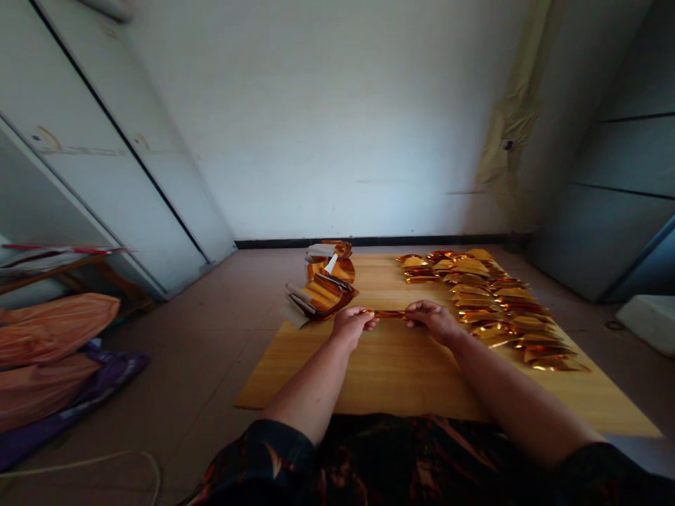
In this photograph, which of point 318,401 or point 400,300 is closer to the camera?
point 318,401

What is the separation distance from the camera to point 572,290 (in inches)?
45.66

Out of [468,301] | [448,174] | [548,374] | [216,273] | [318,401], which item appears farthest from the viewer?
[216,273]

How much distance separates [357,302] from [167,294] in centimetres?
155.5

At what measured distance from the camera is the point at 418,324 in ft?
1.467

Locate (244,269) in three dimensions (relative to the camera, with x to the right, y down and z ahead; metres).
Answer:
(-0.710, 0.176, 1.855)

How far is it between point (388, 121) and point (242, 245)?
1.778m

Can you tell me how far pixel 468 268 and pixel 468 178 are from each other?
125.8 cm

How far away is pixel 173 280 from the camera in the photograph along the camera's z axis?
5.341 feet

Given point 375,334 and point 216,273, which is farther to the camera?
point 216,273

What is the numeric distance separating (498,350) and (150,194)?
1.895 metres

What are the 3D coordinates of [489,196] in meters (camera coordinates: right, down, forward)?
(1.147, -0.564, 1.517)

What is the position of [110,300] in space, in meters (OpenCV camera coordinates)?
(-1.010, 0.283, 1.150)

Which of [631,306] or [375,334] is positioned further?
[631,306]

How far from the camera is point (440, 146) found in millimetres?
1361

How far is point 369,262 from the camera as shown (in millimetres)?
749

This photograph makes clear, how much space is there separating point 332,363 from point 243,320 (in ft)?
3.580

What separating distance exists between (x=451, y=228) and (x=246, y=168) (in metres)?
1.726

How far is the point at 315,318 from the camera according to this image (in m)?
0.523

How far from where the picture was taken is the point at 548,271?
1324mm

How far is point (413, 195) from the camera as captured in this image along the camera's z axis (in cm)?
160.8

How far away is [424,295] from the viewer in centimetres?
55.5

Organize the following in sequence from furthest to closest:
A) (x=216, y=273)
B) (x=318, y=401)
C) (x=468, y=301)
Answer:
(x=216, y=273) → (x=468, y=301) → (x=318, y=401)
